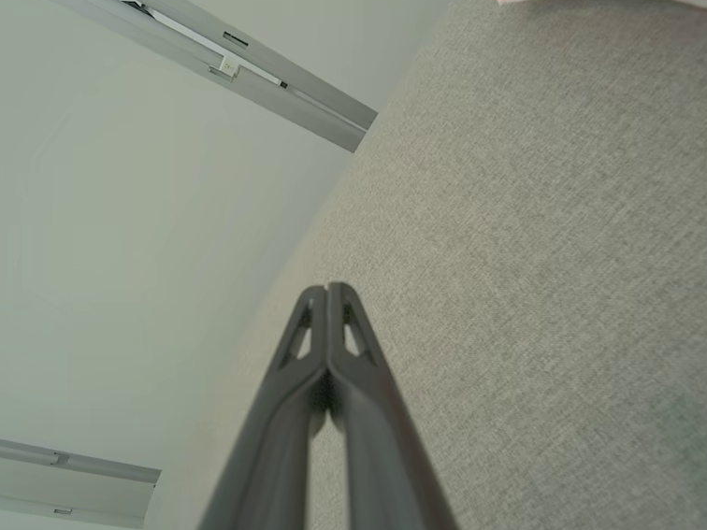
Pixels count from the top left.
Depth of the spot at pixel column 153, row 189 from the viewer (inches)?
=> Around 28.0 inches.
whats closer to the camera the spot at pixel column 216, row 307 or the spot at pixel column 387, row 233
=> The spot at pixel column 387, row 233.
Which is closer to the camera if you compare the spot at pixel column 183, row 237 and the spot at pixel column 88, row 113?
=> The spot at pixel column 88, row 113.
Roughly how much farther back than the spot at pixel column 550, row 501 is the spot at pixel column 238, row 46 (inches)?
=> Around 18.5 inches.
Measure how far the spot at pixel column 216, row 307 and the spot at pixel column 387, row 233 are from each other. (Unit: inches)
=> Around 25.1 inches.
